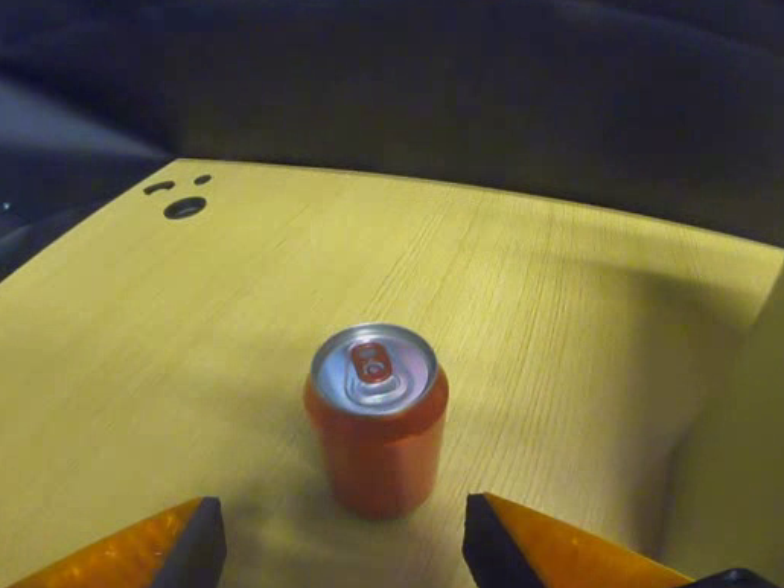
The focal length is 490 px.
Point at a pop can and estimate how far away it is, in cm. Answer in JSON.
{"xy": [376, 421], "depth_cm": 18.2}
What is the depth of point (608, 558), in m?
0.092
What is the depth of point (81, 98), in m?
0.587
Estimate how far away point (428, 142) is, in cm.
48.2
